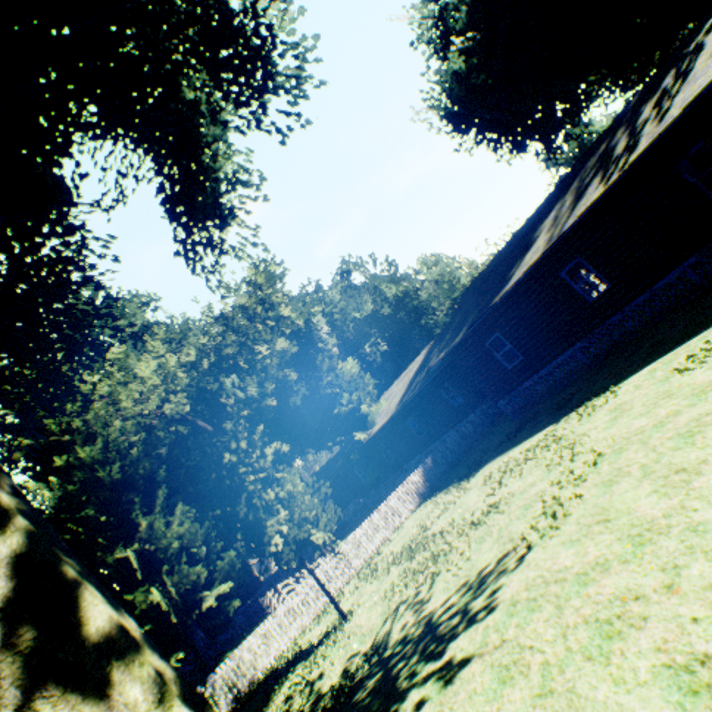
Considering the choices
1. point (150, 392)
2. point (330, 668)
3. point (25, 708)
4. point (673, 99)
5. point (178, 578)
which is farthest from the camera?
point (150, 392)

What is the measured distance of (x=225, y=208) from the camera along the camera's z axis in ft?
58.1

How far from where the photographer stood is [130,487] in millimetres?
30801

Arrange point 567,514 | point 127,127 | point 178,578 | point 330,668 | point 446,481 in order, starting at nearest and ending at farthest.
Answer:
point 567,514
point 330,668
point 127,127
point 446,481
point 178,578

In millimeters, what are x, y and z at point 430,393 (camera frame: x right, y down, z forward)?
(4935, 2488, 31960)

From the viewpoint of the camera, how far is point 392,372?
175 feet

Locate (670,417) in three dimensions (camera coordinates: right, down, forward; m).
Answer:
(5.81, 1.12, 8.98)

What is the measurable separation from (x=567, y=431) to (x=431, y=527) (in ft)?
19.2

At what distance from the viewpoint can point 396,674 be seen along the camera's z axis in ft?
29.0

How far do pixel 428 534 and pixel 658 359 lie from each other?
8.74 meters

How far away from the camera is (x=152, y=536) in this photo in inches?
1101

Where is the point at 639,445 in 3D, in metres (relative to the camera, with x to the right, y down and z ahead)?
(5.23, 1.64, 8.97)

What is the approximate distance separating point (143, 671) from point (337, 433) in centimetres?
3720

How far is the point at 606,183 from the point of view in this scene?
15141 millimetres

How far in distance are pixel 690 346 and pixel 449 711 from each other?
9988 millimetres

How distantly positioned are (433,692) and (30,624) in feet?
20.0

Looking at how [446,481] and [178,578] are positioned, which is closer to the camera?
[446,481]

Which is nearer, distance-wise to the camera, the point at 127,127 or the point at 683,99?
the point at 683,99

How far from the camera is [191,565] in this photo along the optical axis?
97.7 ft

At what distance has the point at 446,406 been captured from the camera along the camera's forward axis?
3149 cm

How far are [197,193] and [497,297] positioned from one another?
41.2 feet

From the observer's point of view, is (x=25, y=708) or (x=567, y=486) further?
(x=567, y=486)

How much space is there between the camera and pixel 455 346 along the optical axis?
22.0 meters
